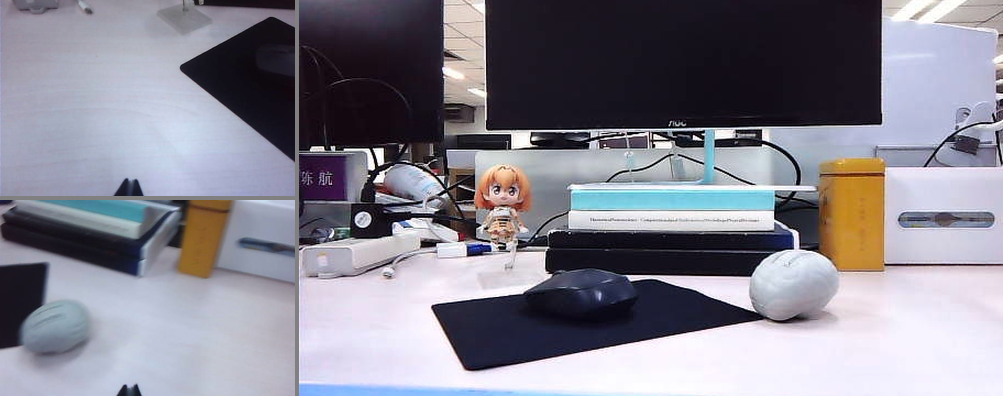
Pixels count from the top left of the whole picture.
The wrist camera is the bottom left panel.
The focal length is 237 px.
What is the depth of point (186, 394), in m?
0.247
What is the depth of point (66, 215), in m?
0.427
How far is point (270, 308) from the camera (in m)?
0.362
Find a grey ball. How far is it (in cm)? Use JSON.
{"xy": [55, 326], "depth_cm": 24.6}
